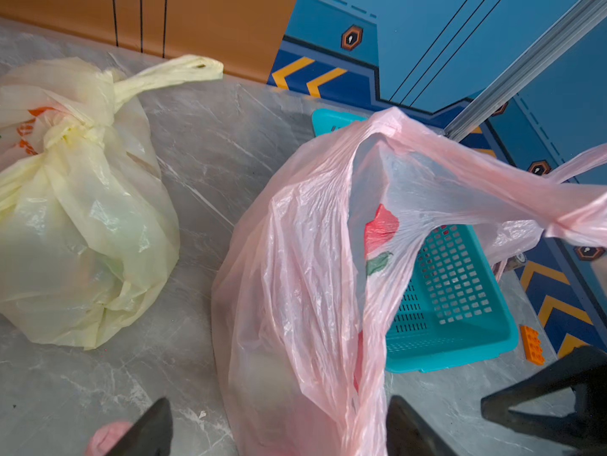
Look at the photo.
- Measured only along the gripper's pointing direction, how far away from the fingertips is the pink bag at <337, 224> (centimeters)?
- about 10.7 centimeters
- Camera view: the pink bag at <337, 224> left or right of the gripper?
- right
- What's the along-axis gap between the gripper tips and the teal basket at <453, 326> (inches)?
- about 11.3 inches
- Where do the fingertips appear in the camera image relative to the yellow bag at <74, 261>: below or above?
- below
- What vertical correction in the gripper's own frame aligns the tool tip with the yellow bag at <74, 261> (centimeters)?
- 2.2 centimeters down
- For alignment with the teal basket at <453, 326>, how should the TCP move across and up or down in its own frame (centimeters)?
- 27.0 centimeters right, then 21.5 centimeters down
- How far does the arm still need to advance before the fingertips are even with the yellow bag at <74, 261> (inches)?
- about 5.5 inches
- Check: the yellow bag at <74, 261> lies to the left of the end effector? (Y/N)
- Y
